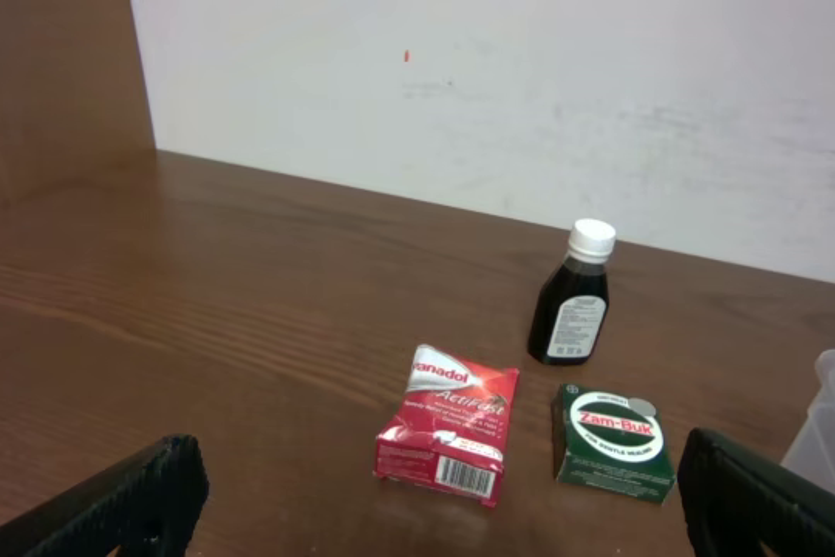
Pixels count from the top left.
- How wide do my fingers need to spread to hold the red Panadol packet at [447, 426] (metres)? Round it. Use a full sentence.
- The red Panadol packet at [447, 426] has a width of 0.06 metres.
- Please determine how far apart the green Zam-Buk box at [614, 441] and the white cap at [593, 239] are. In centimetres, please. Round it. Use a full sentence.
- Between the green Zam-Buk box at [614, 441] and the white cap at [593, 239], the distance is 13 centimetres.
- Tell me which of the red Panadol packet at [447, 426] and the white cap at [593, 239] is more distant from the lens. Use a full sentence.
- Comparing the red Panadol packet at [447, 426] with the white cap at [593, 239], the object at greater depth is the white cap.
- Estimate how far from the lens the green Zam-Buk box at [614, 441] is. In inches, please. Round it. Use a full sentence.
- The green Zam-Buk box at [614, 441] lies at roughly 11 inches from the camera.
